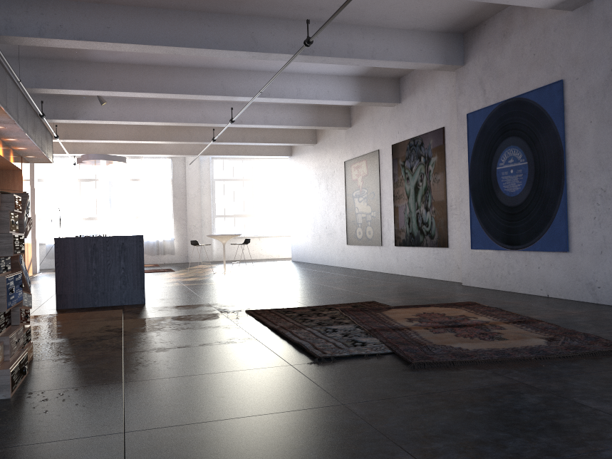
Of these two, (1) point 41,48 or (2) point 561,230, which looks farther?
(1) point 41,48

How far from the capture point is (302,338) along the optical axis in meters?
5.34

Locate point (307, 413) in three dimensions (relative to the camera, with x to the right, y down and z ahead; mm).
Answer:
(9, 936, 3215)

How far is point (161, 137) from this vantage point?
17.0 meters

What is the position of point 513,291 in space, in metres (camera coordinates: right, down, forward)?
(2.90, 0.86, 8.68)

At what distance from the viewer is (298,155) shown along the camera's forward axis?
20.1 m

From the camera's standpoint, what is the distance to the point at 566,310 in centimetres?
661

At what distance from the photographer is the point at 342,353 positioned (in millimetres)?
4642

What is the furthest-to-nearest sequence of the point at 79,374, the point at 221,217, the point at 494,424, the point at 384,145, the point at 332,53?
the point at 221,217 > the point at 384,145 > the point at 332,53 > the point at 79,374 > the point at 494,424

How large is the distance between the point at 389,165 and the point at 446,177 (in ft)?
8.19

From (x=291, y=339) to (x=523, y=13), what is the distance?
568 cm

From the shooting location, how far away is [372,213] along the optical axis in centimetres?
1423

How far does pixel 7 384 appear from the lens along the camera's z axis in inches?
151

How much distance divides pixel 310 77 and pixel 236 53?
11.1ft

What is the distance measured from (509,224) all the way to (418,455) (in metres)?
6.67

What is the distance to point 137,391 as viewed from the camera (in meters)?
3.85

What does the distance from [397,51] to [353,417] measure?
24.3 feet

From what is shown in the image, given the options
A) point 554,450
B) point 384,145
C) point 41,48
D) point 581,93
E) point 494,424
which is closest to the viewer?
point 554,450

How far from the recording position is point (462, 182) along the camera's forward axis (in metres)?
9.95

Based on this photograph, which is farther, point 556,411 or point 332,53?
point 332,53

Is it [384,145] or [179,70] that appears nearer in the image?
[179,70]

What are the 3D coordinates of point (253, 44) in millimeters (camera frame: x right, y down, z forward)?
(-726, -2585, 8869)

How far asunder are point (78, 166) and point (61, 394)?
63.3 ft
